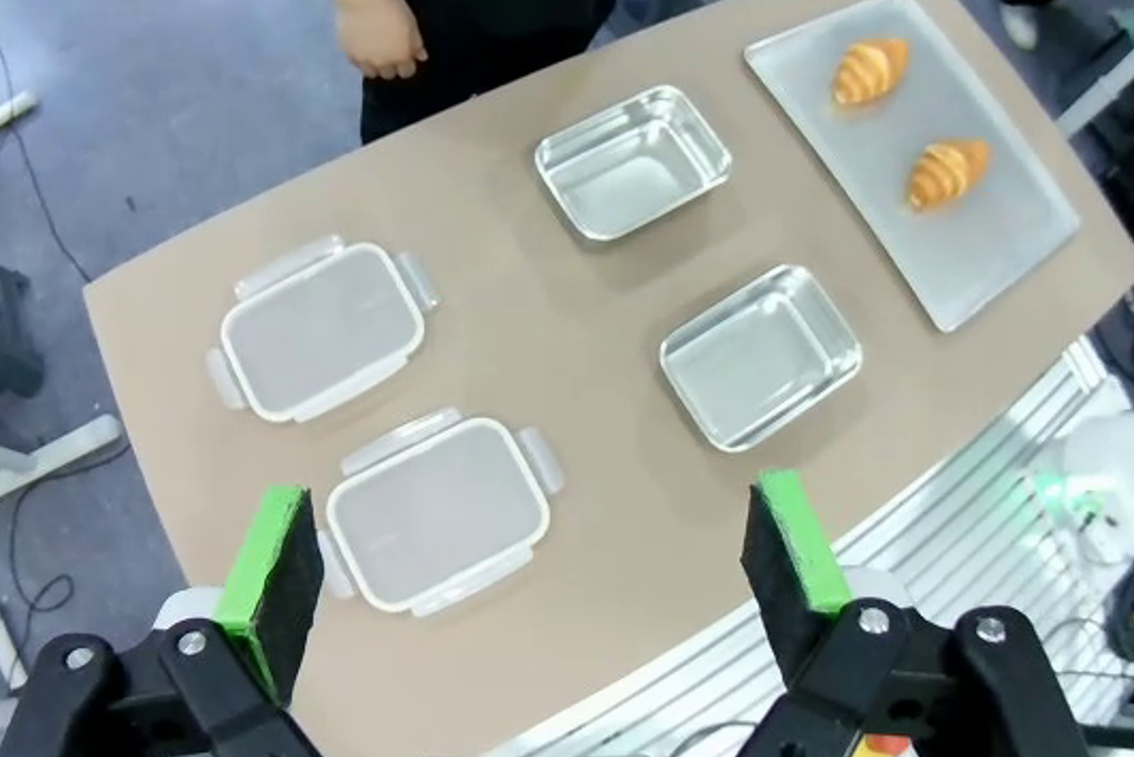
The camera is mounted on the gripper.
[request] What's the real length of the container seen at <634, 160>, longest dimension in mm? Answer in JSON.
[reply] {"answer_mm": 182}
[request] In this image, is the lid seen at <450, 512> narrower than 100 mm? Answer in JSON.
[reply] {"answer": false}
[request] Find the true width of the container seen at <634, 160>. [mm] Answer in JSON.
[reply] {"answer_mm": 128}
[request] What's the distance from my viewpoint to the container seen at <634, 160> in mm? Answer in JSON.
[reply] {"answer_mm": 831}
